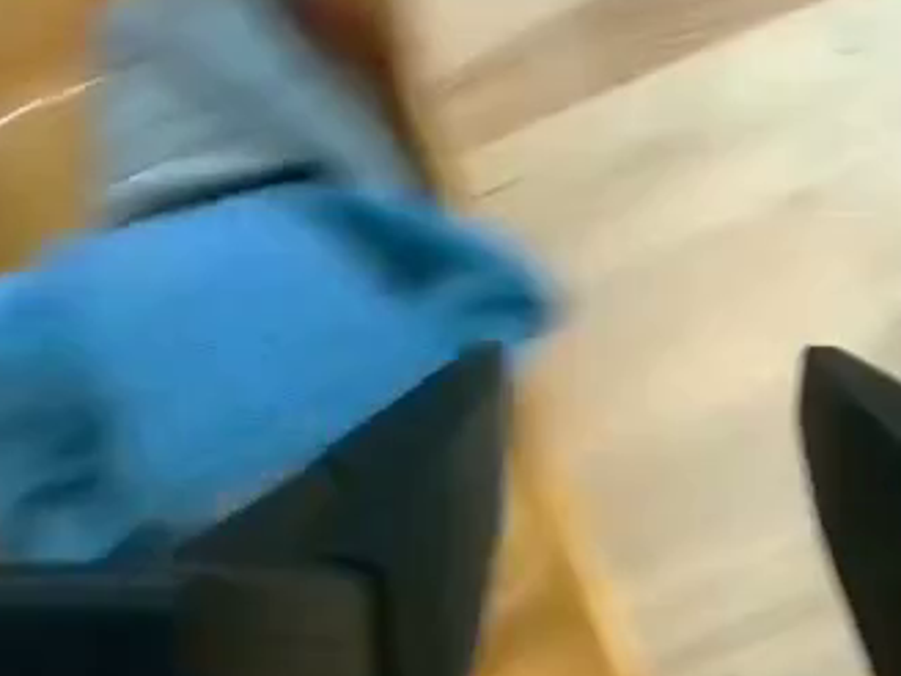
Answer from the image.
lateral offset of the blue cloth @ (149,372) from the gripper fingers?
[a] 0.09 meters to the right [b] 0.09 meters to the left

[b] 0.09 meters to the left

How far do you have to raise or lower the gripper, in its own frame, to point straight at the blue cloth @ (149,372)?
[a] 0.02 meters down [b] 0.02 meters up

[a] 0.02 meters down

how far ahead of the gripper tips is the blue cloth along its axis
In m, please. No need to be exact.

0.05 meters.

